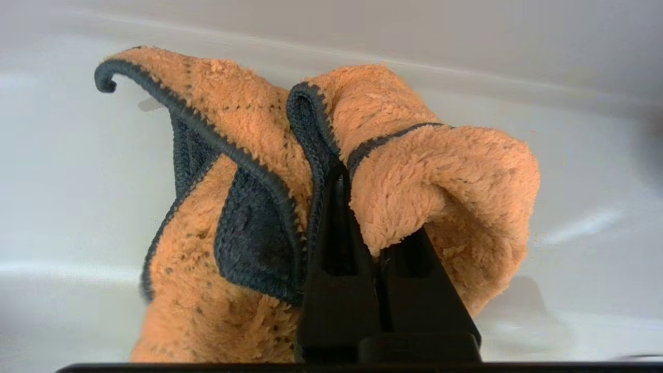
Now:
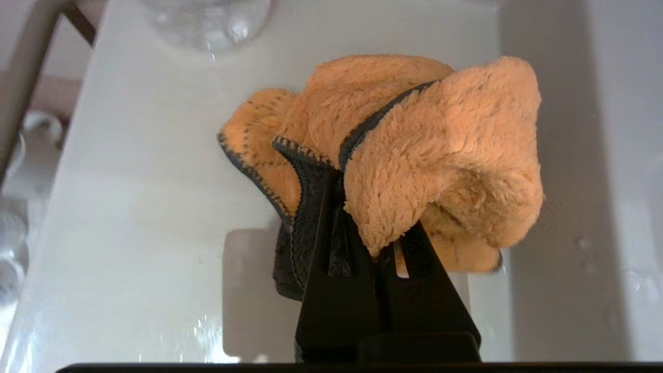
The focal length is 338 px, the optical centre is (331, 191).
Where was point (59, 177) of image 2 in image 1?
out of view
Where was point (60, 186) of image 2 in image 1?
out of view
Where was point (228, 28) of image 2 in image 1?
out of view
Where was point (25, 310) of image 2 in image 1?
out of view
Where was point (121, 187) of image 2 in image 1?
out of view
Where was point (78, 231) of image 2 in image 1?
out of view
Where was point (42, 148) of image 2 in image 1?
out of view
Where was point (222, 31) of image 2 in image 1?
out of view
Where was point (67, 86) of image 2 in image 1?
out of view
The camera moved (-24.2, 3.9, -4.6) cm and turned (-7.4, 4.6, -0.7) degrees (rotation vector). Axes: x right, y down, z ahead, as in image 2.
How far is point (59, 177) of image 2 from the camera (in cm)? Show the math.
In image 1: out of view, so can't triangulate
Depth ≈ 15.8 cm
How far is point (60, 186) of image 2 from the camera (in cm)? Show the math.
In image 1: out of view, so can't triangulate
Depth ≈ 15.7 cm
